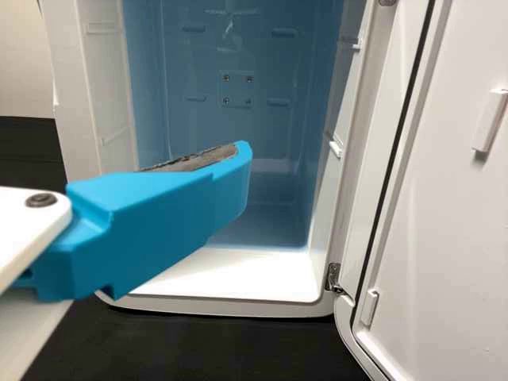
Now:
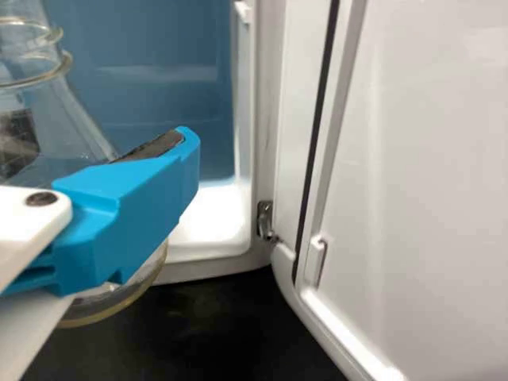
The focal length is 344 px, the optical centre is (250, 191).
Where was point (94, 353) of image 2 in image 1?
[205, 354]
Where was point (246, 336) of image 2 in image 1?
[313, 361]
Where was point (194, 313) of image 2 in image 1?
[274, 340]
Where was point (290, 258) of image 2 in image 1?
[351, 305]
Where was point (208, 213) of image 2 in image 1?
[286, 270]
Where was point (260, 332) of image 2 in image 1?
[323, 361]
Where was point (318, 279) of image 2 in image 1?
[370, 322]
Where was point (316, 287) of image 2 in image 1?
[368, 328]
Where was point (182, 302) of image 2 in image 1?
[265, 331]
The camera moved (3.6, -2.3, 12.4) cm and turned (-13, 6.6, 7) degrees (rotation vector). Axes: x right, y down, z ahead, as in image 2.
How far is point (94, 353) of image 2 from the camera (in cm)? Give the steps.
Same point in image 1: (205, 354)
Lens distortion: small
Corrected for the turn = (205, 354) rotated by (13, -6.6, -7) degrees = (184, 275)
Disparity in x = 184 - 94 = 90 px
Pixels from centre = 184 - 250 = -66 px
Depth = (focal length × move right - pixels from centre × move ahead) / disparity = (344 × 3.6 - (-66) × 12.4) / 90 = (1238.4 - (-818.4)) / 90 = 2056.8 / 90 = 22.9 cm
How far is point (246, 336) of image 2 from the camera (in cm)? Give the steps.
Same point in image 1: (313, 361)
Lens distortion: small
Corrected for the turn = (313, 361) rotated by (13, -6.6, -7) degrees = (283, 265)
Disparity in y = 265 - 336 = -71 px
Pixels from centre = 265 - 191 = 74 px
Depth = (focal length × move down - pixels from centre × move ahead) / disparity = (344 × (-2.3) - 74 × 12.4) / (-71) = (-791.2 - 917.6) / (-71) = -1708.8 / (-71) = 24.1 cm
